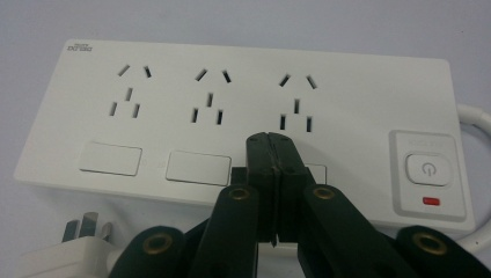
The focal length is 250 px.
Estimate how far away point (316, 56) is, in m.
0.133
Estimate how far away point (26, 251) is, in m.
0.135
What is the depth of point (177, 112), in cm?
12.8
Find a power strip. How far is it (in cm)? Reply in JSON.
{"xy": [154, 108], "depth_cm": 13.0}
